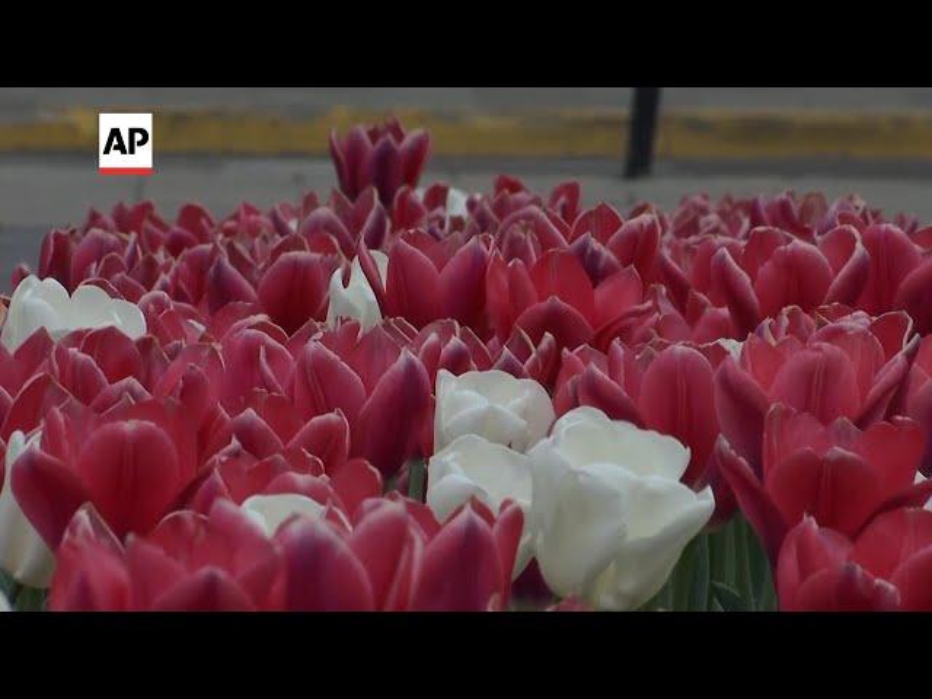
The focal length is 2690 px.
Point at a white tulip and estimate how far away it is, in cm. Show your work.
Pixel: (610, 508)
Endpoints: (593, 408), (626, 607)
Apparent size = √((626 − 593)² + (607 − 408)²) = 202 px
True size ≈ 6.9 cm
Distance = focal length × true size ÷ apparent size = 2690 × 6.9 ÷ 202 = 91.9 cm
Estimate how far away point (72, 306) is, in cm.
117.5
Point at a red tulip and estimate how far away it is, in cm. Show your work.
Pixel: (169, 567)
Endpoints: (56, 570), (280, 564)
Apparent size = √((280 − 56)² + (570 − 564)²) = 224 px
True size ≈ 7.0 cm
Distance = focal length × true size ÷ apparent size = 2690 × 7.0 ÷ 224 = 84.1 cm
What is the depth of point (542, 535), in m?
0.914
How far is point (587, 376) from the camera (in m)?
1.020
